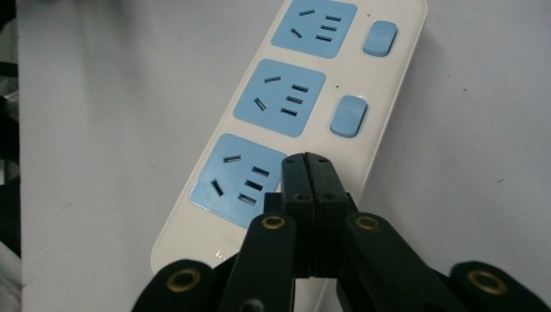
Input: Is pixel (x=397, y=242) or pixel (x=296, y=91) the nearer one?
Output: Going with pixel (x=397, y=242).
Input: Are the camera and the power strip switch seen at (x=380, y=38) separated by more than 9 cm? Yes or no?
Output: Yes.
Input: how far away is pixel (x=537, y=79) from the camera in this shot
Roughly is fine.
Output: Its depth is about 14 cm.
Input: Compute the depth of pixel (x=425, y=155) in camera coordinates. Roughly is fine.
Output: Maybe 14 cm.
Input: Looking at this photo, would you say pixel (x=339, y=59) is nearer to the camera than pixel (x=135, y=30)? Yes or no?
Output: Yes.
Input: How far back from the lens is pixel (x=523, y=146)? Roughly is fine.
Output: Looks like 13 cm.
Input: What is the distance between pixel (x=537, y=79) and the power strip switch seen at (x=380, y=38), measured point to point? Roughly is fine.
Output: Best guess: 8 cm.
